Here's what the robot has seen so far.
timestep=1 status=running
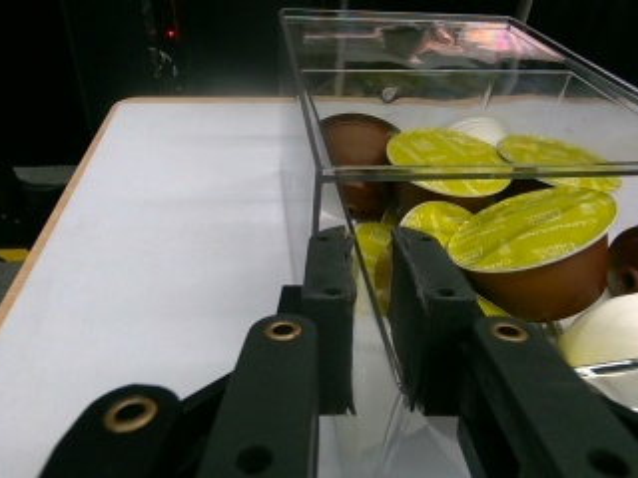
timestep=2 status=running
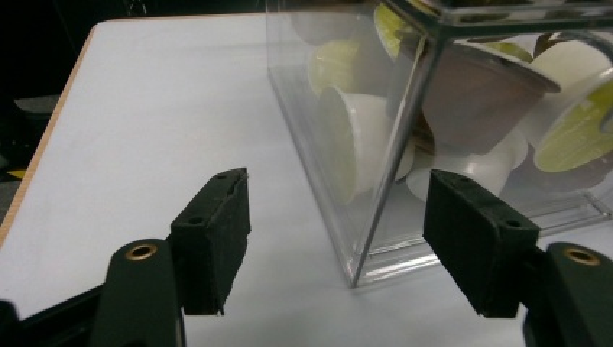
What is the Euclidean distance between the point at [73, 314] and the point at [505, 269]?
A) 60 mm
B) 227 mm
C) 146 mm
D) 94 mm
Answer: D)
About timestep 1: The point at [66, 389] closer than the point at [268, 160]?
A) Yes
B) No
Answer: A)
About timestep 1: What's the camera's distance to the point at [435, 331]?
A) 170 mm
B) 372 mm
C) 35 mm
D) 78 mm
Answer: D)
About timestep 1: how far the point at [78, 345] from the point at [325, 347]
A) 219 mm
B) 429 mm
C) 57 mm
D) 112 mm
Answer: A)
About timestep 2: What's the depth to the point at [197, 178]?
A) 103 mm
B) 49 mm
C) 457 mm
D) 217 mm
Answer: D)
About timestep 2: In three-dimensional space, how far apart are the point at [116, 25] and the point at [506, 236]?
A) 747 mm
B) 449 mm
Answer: B)
